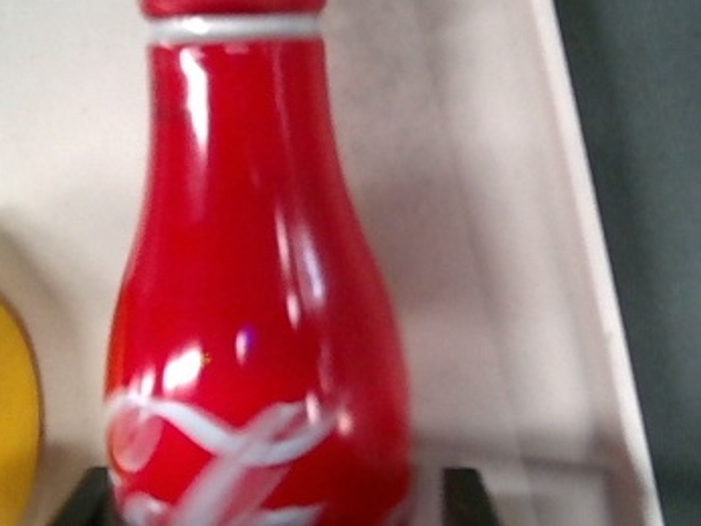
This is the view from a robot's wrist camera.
- Locate a bottle with one point.
- [253, 377]
